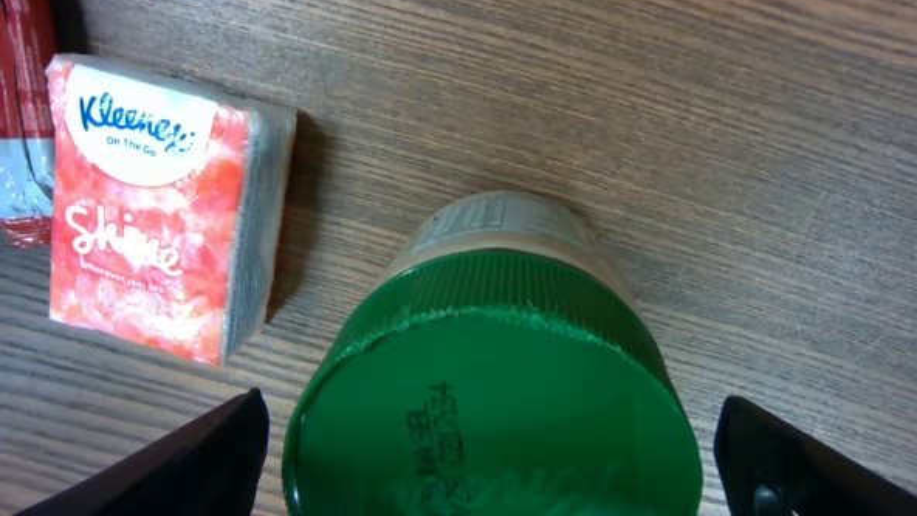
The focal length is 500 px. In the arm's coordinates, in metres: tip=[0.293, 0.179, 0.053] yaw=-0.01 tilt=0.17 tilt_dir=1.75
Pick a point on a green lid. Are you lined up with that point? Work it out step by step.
Green lid: pixel (488, 414)
Spot straight below the gripper: (489, 420)
Error right in the image ≈ 0.001 m
Error up in the image ≈ 0.014 m
Image right, in the arm's axes = (cos(yaw), sin(yaw)) = (cos(-0.01), sin(-0.01)) = (1.000, -0.010)
Image up, in the arm's axes = (-sin(yaw), cos(yaw)) = (0.010, 1.000)
Move = error right × image right + error up × image up = 0.001 × (1.000, -0.010) + 0.014 × (0.010, 1.000) = (0.001, 0.014) m
Goal = tip + move = (0.293, 0.179) + (0.001, 0.014) = (0.294, 0.193) m
Length of the move = √(0.001² + 0.014²) = 0.014 m
Lined up (within 0.02 m)? 0.014 < 0.02, so yes
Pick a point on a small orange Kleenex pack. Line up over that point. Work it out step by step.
Small orange Kleenex pack: pixel (157, 208)
Spot straight below the gripper: (489, 420)
Error right in the image ≈ -0.086 m
Error up in the image ≈ 0.031 m
Image right, in the arm's axes = (cos(yaw), sin(yaw)) = (cos(-0.01), sin(-0.01)) = (1.000, -0.010)
Image up, in the arm's axes = (-sin(yaw), cos(yaw)) = (0.010, 1.000)
Move = error right × image right + error up × image up = -0.086 × (1.000, -0.010) + 0.031 × (0.010, 1.000) = (-0.086, 0.032) m
Goal = tip + move = (0.293, 0.179) + (-0.086, 0.032) = (0.207, 0.211) m
Length of the move = √((-0.086)² + 0.032²) = 0.092 m
Lined up to begin with (within 0.02 m)? 0.092 ≥ 0.02, so no
